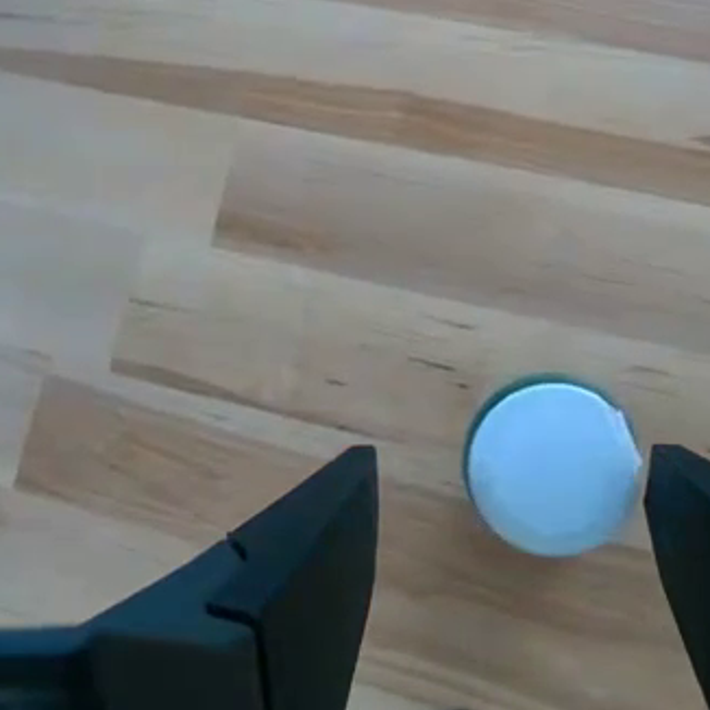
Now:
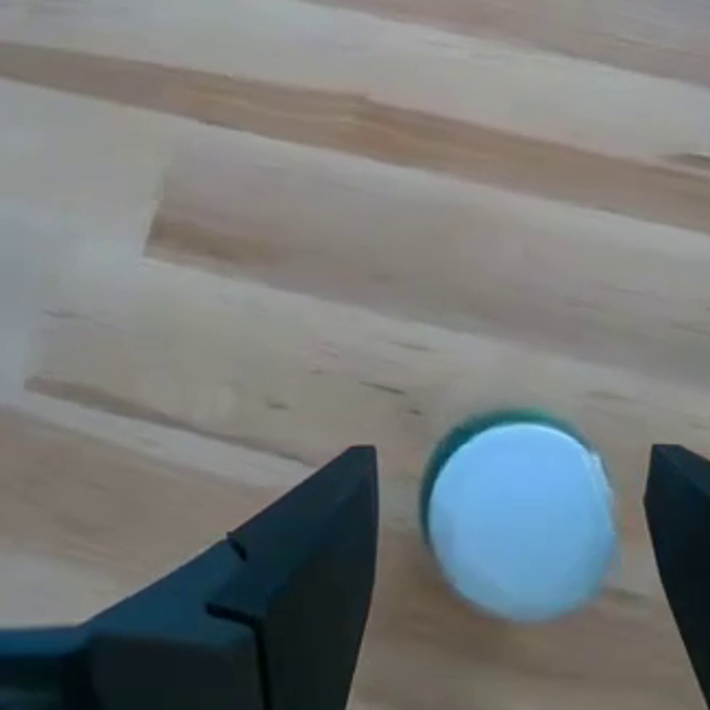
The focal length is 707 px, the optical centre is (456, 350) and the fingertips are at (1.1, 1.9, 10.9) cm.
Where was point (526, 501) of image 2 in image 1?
[556, 451]
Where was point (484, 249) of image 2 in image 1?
[524, 232]
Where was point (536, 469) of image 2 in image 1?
[565, 424]
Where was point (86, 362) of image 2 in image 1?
[162, 346]
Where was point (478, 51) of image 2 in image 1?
[517, 43]
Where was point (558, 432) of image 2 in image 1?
[585, 391]
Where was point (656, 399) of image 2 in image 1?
[692, 372]
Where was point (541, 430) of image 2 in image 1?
[571, 390]
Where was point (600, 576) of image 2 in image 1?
[626, 512]
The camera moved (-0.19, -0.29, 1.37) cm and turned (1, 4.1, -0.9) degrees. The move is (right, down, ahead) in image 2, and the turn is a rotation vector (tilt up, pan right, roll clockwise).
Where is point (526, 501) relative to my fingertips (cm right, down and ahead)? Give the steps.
Same point in image 1: (556, 451)
Lens distortion: small
With the camera's turn undone = (556, 451) rotated by (-1, -4.1, 0.9) degrees = (503, 464)
Shift in y = 464 − 501 = -37 px
Pixels from centre = 464 − 350 = 114 px
Depth = (focal length × move down − pixels from centre × move ahead) / shift = (707 × (-0.29) − 114 × 1.37) / (-37) = (-205.03 − 156.18) / (-37) = -361.21 / (-37) = 9.8 cm
Right of the camera = (x − centre x) × depth / focal length = (526 − 456) × 9.8 / 707 = 1.0 cm
Down from the camera = (y − centre y) × depth / focal length = (501 − 350) × 9.8 / 707 = 2.1 cm
From the fingertips = (right, down, depth) − fingertips = (1.0, 2.1, 9.8) − (1.1, 1.9, 10.9) = (-0.1, 0.2, -1.1) cm
Between the fingers? yes
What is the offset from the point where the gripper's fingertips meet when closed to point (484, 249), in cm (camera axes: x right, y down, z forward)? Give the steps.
Same point in image 1: (524, 232)
Lens distortion: small
With the camera's turn undone = (524, 232) rotated by (-1, -4.1, 0.9) degrees = (475, 246)
Shift in x = 475 − 484 = -9 px, too small to triangulate
Estimated depth ≈ 20.9 cm
Right of the camera = (x − centre x) × depth / focal length = (484 − 456) × 20.9 / 707 = 0.8 cm
Down from the camera = (y − centre y) × depth / focal length = (249 − 350) × 20.9 / 707 = -3.0 cm
From the fingertips = (right, down, depth) − fingertips = (0.8, -3.0, 20.9) − (1.1, 1.9, 10.9) = (-0.3, -4.9, 10.0) cm
Between the fingers? no
